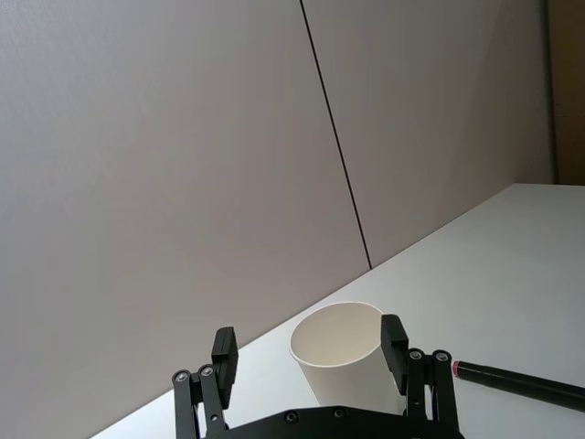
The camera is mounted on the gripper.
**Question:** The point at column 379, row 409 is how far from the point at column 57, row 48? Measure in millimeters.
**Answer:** approximately 468 mm

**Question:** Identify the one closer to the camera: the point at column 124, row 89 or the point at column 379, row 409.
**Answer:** the point at column 379, row 409

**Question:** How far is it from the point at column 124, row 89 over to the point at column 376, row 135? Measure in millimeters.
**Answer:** approximately 376 mm

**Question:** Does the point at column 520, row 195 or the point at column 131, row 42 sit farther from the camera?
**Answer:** the point at column 520, row 195

